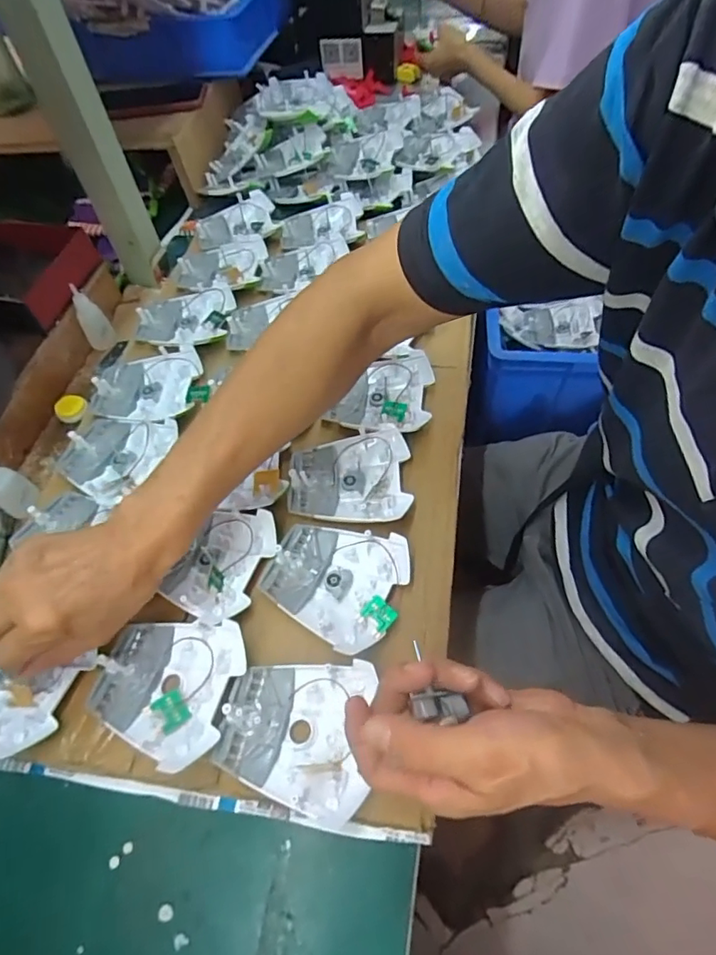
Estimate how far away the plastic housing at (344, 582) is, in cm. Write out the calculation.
Edge pixels: (259, 582), (409, 582)
Actual size ≈ 12.2 cm
Apparent size = 409 − 259 = 150 px
Focal length ≈ 530 px
Depth = focal length × actual size ÷ apparent size = 530 × 12.2 ÷ 150 = 43.1 cm
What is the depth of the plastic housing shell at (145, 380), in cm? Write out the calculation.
Edge pixels: (91, 398), (201, 376)
Actual size ≈ 11.8 cm
Apparent size = √((201 − 91)² + (398 − 376)²) = 112 px
Depth = focal length × actual size ÷ apparent size = 530 × 11.8 ÷ 112 = 55.8 cm
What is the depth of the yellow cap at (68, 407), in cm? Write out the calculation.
Edge pixels: (53, 408), (87, 408)
Actual size ≈ 3.6 cm
Apparent size = 87 − 53 = 34 px
Depth = focal length × actual size ÷ apparent size = 530 × 3.6 ÷ 34 = 56.1 cm
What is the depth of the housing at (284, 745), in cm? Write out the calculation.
Edge pixels: (324, 665), (325, 828)
Actual size ≈ 11.4 cm
Apparent size = √((325 − 324)² + (828 − 665)²) = 163 px
Depth = focal length × actual size ÷ apparent size = 530 × 11.4 ÷ 163 = 37.1 cm
